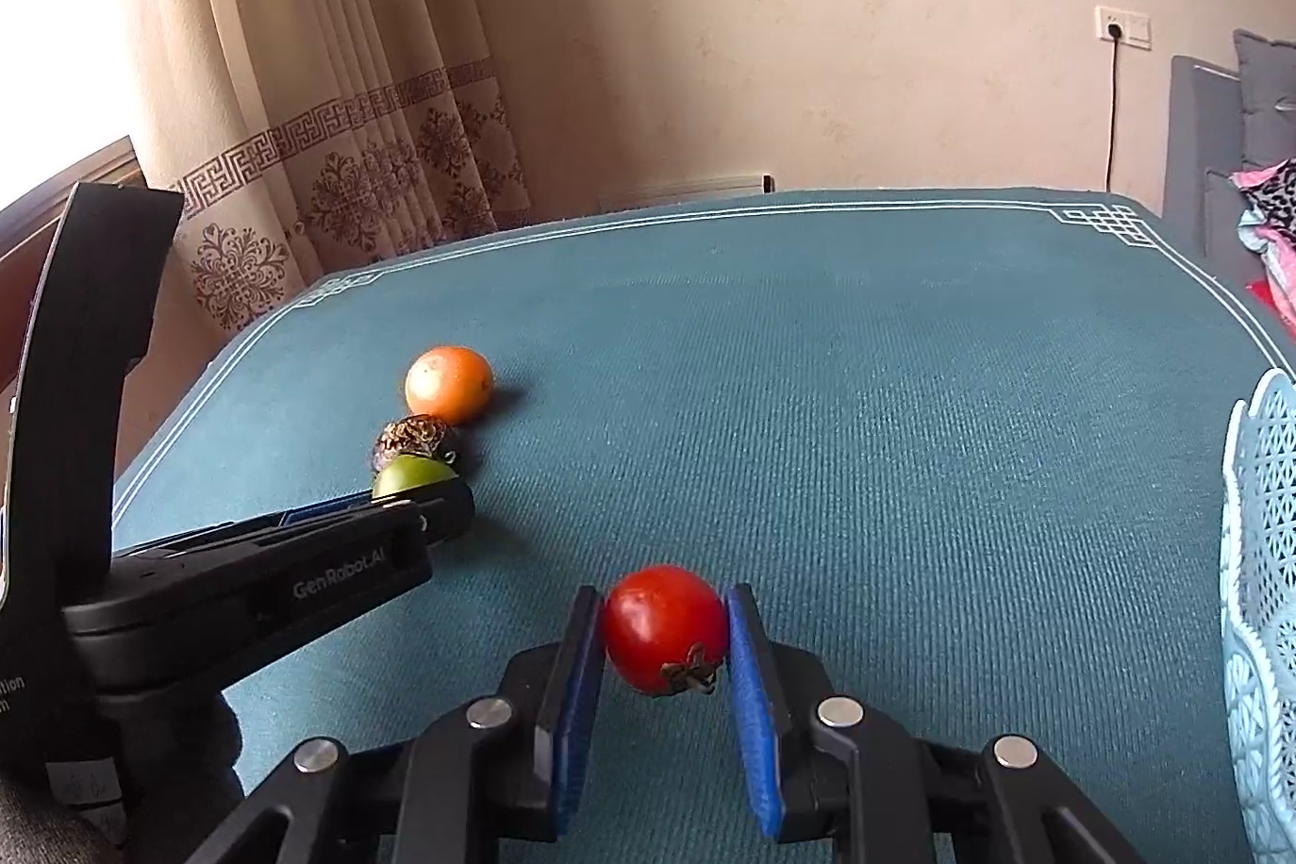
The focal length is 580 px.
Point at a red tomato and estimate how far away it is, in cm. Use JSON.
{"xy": [663, 627], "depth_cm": 10.8}
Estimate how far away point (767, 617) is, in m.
0.163
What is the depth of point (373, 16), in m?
0.680
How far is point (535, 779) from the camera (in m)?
0.067
